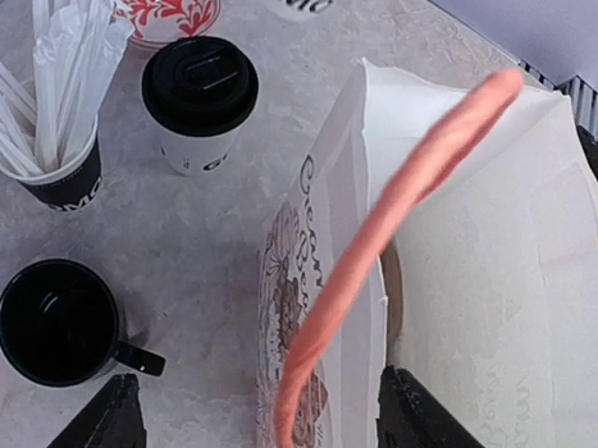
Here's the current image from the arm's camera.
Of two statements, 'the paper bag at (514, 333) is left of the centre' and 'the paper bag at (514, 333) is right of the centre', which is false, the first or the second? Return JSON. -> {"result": "the first"}
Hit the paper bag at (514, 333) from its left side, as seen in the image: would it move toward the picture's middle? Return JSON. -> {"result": "no"}
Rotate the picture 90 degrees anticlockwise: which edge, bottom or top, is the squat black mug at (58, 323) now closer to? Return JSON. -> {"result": "bottom"}
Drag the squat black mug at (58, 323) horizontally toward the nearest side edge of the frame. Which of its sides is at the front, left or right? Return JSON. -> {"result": "left"}
